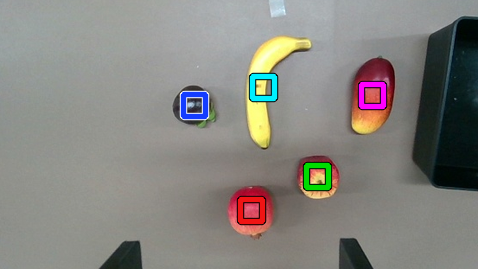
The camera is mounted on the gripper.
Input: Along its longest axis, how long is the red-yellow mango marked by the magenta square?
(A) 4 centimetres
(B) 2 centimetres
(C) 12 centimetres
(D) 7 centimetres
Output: C
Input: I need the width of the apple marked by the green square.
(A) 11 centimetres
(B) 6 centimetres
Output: B
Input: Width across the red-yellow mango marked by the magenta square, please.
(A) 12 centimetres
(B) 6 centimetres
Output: B
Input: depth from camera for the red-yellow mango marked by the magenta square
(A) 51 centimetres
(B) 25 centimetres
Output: A
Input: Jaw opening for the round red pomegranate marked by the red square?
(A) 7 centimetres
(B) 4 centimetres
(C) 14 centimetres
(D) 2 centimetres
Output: A
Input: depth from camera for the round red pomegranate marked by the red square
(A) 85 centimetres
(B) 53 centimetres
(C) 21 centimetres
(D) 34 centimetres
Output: B
